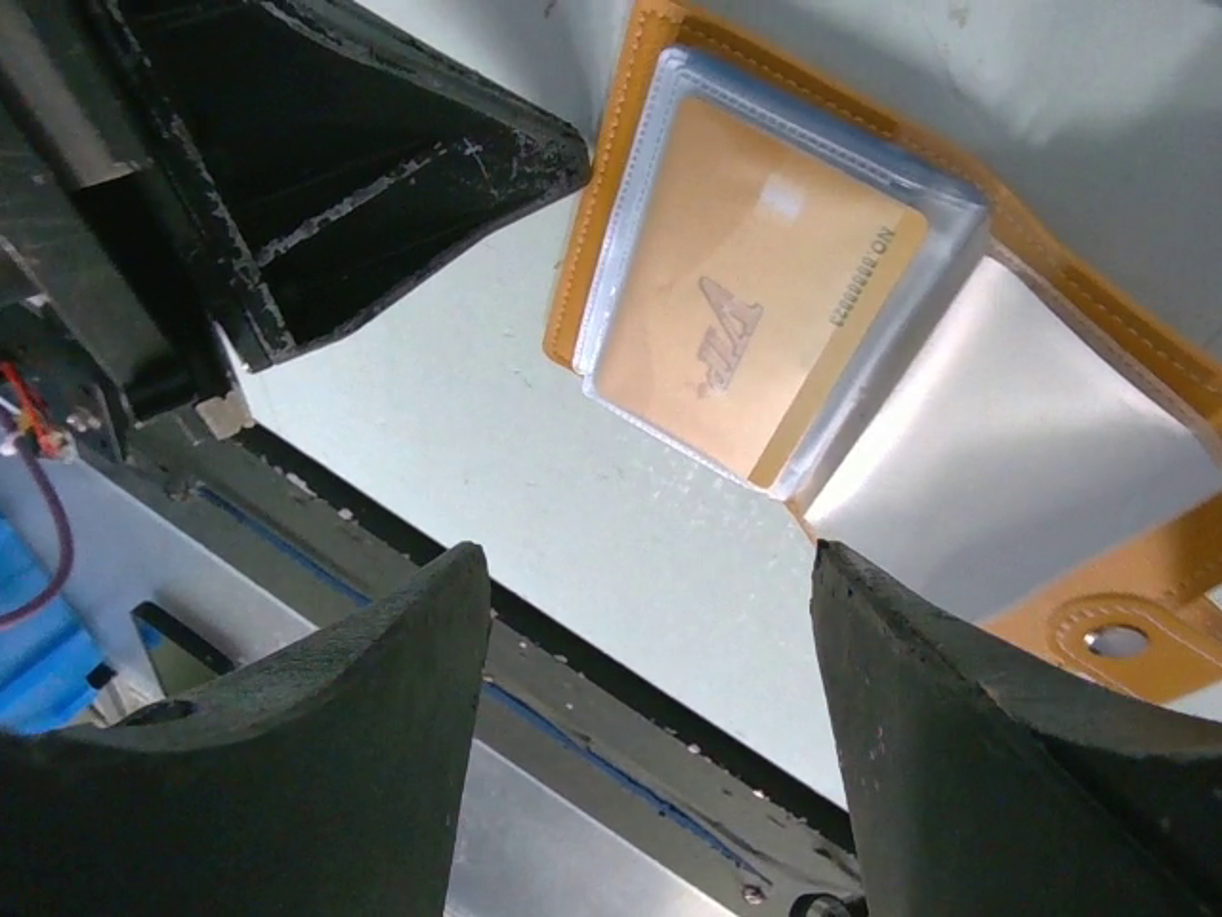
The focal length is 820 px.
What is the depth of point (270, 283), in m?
0.155
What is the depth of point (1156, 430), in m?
0.135
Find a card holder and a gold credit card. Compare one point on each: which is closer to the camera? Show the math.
Card holder: at (1137, 591), depth ≈ 14.9 cm
Gold credit card: at (778, 247), depth ≈ 17.0 cm
Compare the depths: 14.9 < 17.0
Answer: card holder
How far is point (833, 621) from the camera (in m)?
0.130
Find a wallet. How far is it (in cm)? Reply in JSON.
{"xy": [900, 367], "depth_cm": 17.4}
